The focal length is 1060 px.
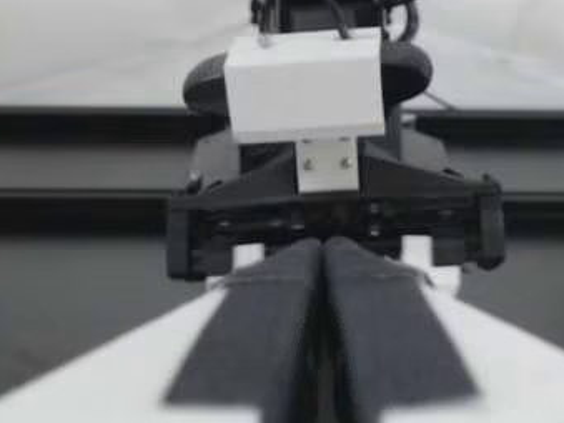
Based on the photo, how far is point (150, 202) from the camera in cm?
72.6

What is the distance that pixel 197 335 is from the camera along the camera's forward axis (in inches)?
3.29

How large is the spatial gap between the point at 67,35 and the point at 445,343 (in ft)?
2.805

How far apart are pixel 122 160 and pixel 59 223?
0.085 metres

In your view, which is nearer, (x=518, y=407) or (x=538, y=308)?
(x=518, y=407)

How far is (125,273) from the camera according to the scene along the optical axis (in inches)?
26.50

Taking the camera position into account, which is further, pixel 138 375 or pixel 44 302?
pixel 44 302

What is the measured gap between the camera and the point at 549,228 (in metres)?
0.723

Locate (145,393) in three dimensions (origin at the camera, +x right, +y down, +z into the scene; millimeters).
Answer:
(-9, 12, 72)

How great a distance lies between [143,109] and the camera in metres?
0.843

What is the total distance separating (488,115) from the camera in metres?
0.851

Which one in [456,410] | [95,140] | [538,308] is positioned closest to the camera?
[456,410]

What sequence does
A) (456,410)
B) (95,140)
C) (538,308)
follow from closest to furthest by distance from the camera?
(456,410), (538,308), (95,140)

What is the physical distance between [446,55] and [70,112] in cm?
33.2

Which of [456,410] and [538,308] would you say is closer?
[456,410]

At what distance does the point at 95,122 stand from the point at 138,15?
0.119 meters

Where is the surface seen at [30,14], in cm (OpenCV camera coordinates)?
(-20.5, -16.2, 88.4)

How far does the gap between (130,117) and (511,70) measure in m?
0.339

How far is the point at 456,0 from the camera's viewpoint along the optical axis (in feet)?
3.017

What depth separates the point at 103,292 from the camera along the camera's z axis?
0.654 metres

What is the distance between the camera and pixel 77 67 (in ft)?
2.995

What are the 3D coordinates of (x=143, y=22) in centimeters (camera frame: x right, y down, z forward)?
(-11.6, -16.0, 90.7)
